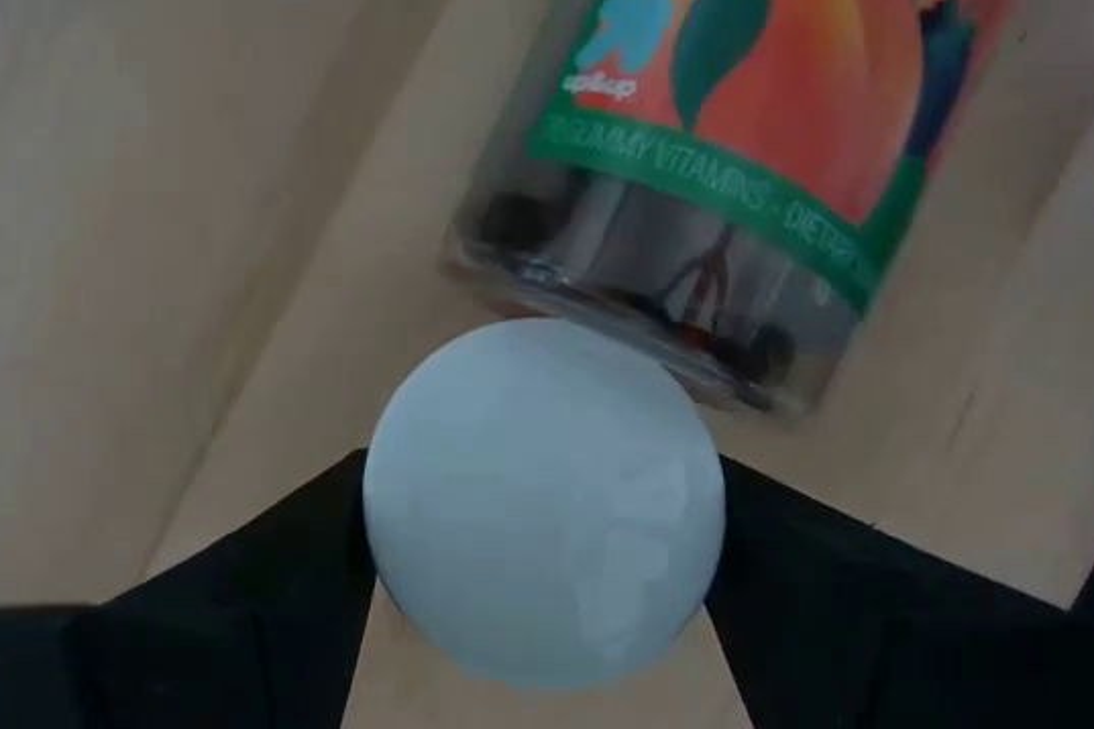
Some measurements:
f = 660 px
measured depth of the white cap located at (544, 530) (mm) = 84
breadth of the white cap located at (544, 530) (mm) = 48
